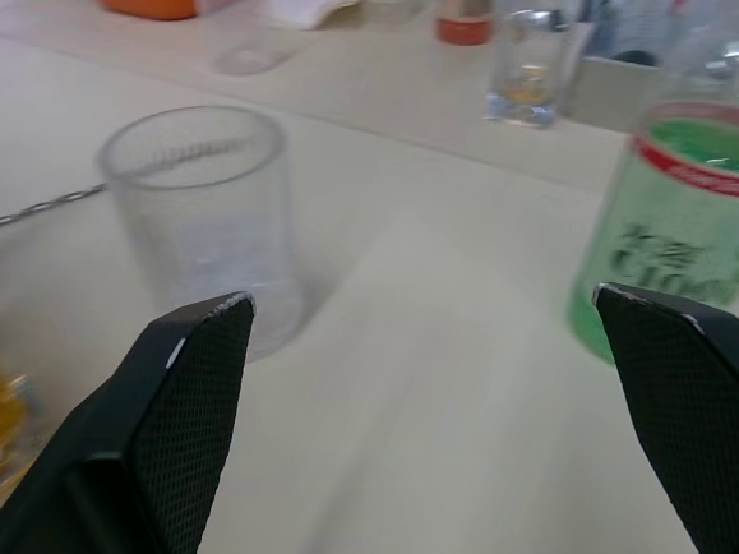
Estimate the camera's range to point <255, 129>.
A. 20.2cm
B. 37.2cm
A
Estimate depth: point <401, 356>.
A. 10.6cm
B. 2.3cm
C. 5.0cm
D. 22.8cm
D
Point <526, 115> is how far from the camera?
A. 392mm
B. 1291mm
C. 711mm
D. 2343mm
A
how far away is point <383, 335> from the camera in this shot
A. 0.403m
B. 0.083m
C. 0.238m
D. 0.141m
C
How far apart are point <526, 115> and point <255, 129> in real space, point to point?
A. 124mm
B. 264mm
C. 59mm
B
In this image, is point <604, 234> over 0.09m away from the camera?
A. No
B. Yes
B
